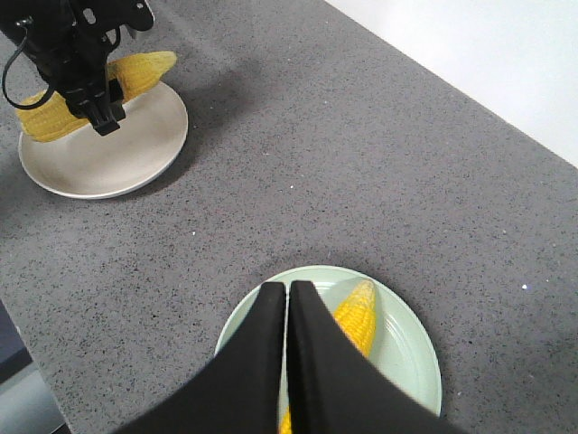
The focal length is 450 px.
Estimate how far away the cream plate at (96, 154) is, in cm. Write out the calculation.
True size ≈ 18.2 cm
Edges: (32, 178), (187, 121)
Apparent size = sqrt((187 - 32)^2 + (178 - 121)^2) = 165 px
Depth = focal length * true size / apparent size = 450 * 18.2 / 165 = 49.6 cm
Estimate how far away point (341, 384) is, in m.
0.07
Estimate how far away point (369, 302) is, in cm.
40.9
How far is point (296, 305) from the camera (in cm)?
11.1
